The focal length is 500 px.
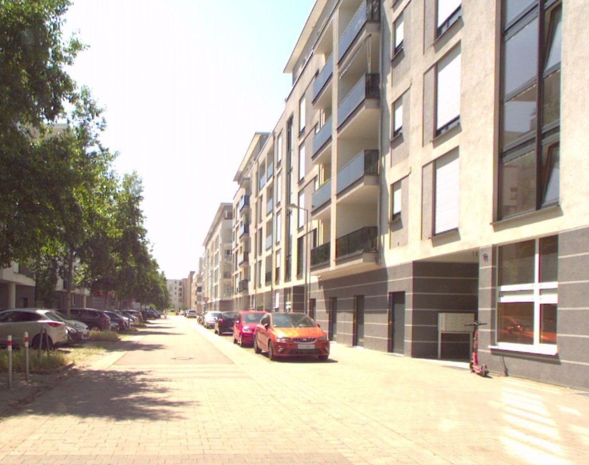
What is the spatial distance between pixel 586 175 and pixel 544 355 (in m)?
3.51

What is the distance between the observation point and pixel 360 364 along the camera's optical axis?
14259 mm

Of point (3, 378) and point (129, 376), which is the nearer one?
point (3, 378)

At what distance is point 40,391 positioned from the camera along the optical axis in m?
8.36

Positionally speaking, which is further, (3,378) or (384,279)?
(384,279)

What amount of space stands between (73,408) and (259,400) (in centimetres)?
310

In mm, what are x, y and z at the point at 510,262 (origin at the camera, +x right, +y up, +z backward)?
(4899, -815, -13773)

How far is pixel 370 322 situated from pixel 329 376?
8.83m

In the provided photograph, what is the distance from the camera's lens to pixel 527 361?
1203 centimetres

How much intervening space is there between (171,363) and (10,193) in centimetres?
638

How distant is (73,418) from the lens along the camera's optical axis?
633 cm

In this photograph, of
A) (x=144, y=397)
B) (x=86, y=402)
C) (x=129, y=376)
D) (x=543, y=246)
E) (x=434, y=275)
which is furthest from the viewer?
(x=434, y=275)

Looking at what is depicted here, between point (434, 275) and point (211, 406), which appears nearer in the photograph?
point (211, 406)

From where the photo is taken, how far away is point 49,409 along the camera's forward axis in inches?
267

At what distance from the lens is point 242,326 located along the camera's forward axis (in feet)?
67.8

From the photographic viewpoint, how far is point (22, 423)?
5.88 m

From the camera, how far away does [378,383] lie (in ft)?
34.8

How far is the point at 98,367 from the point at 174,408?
20.1ft

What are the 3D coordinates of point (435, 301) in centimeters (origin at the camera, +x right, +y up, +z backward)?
(420, -224, -1739)

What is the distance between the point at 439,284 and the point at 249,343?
284 inches

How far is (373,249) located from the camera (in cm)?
1954

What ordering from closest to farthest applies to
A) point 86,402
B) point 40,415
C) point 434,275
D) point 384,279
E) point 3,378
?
1. point 40,415
2. point 86,402
3. point 3,378
4. point 434,275
5. point 384,279

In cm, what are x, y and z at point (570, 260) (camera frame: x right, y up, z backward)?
(501, -65, -1125)
